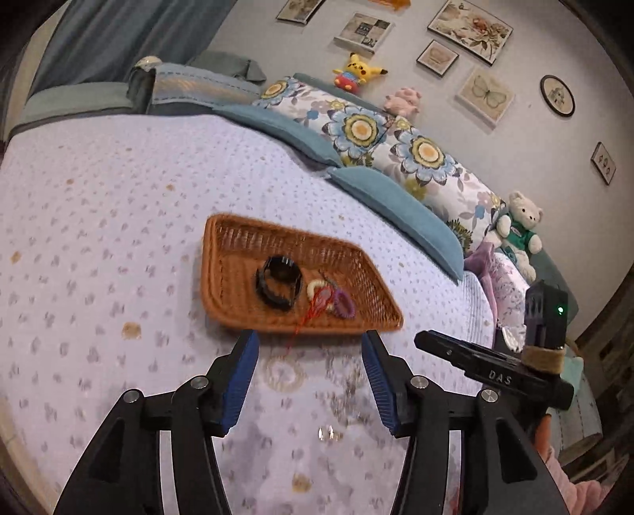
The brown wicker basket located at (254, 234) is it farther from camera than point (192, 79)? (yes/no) no
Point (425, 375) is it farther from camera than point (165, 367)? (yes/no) yes
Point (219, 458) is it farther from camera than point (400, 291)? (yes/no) no
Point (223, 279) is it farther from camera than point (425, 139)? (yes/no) no
